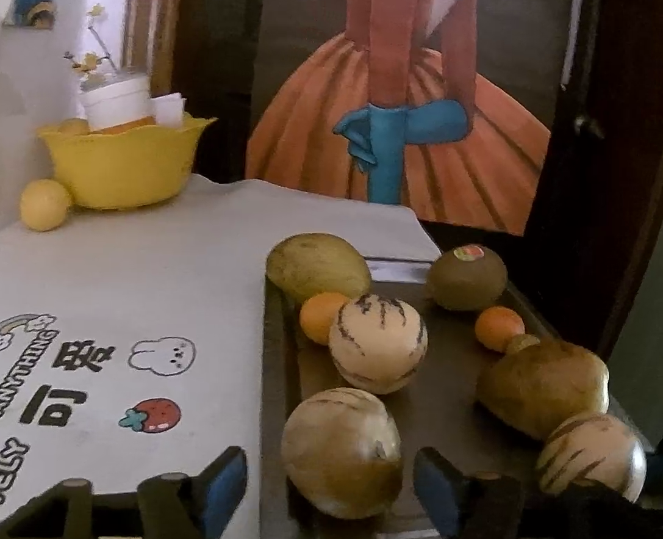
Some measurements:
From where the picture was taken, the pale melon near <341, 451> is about 14 cm away.
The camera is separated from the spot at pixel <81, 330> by 26 cm.
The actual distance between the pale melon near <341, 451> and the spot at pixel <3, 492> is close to 15 cm.
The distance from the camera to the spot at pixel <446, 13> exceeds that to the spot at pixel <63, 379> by 53 cm.
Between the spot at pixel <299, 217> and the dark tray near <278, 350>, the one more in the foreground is the dark tray near <278, 350>.
